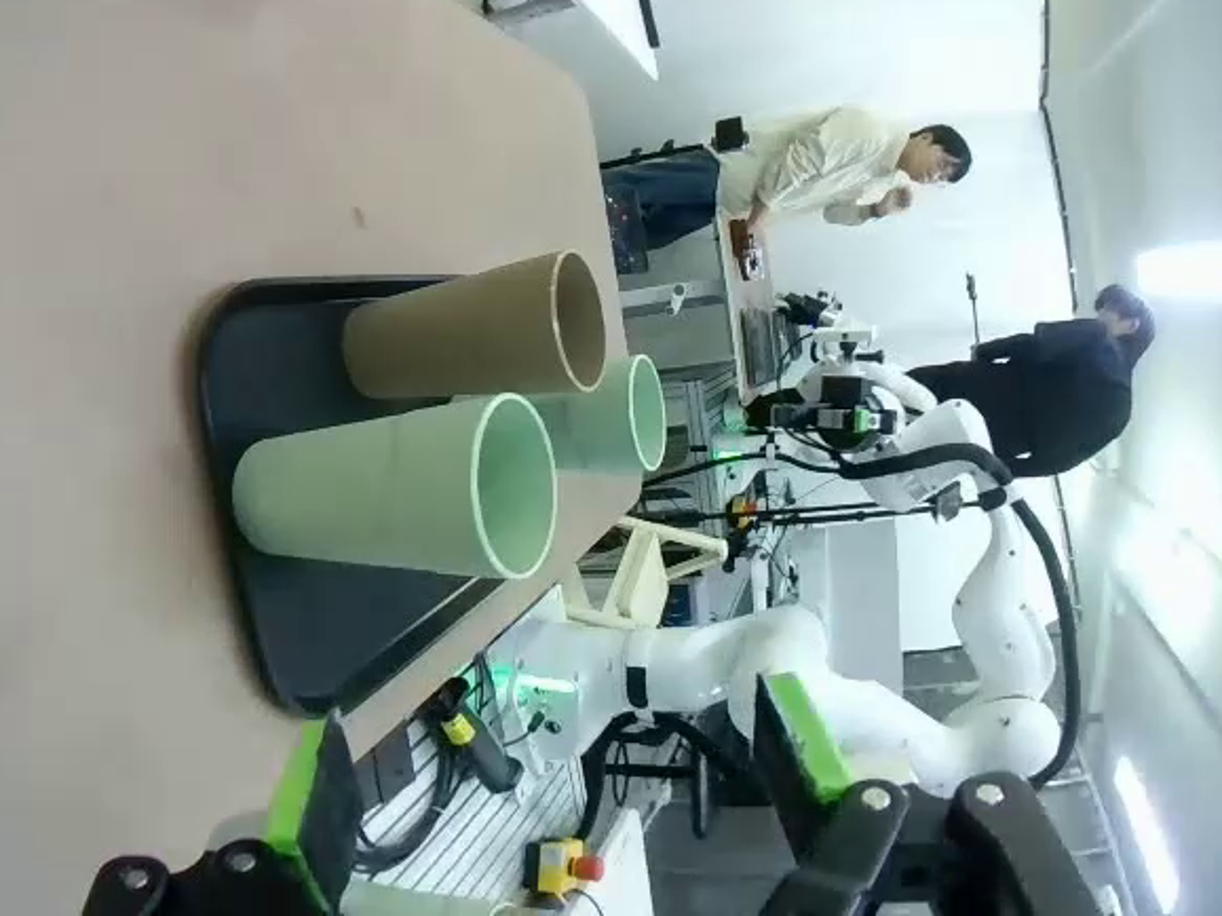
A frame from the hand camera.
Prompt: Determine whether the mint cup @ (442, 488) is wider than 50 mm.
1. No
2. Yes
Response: 2.

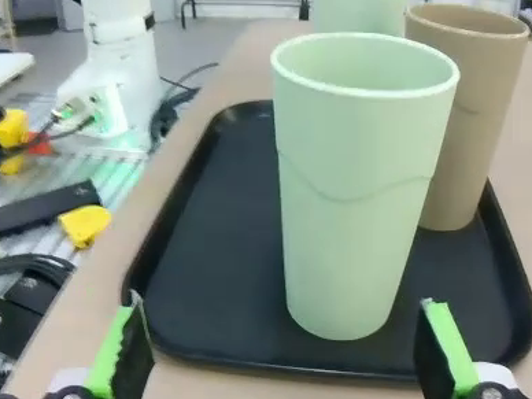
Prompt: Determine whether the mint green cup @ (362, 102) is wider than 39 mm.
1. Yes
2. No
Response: 1.

